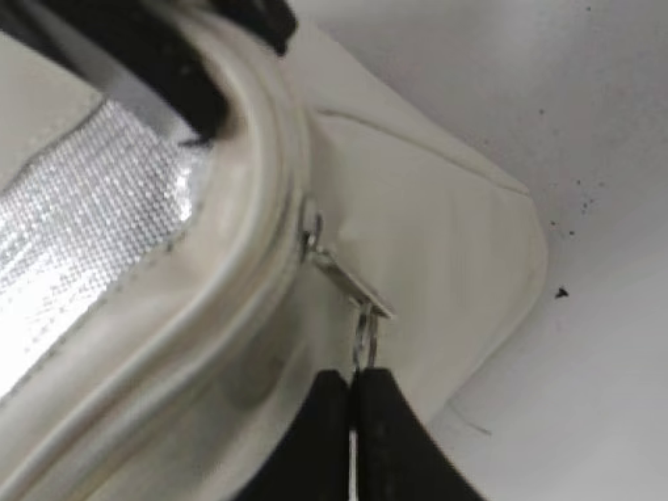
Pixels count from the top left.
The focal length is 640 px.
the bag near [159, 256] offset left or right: 3.4 centimeters to the left.
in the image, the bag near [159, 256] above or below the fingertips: Above.
